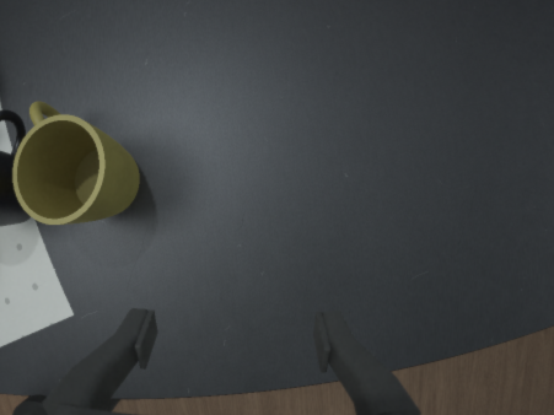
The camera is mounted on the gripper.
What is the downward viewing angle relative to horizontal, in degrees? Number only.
87
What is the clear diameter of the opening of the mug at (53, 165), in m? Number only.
0.071
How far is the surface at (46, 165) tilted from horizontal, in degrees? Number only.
88
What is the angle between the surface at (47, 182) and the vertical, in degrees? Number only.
3
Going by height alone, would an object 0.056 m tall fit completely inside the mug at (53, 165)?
Yes.
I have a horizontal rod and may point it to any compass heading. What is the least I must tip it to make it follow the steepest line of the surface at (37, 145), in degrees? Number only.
89
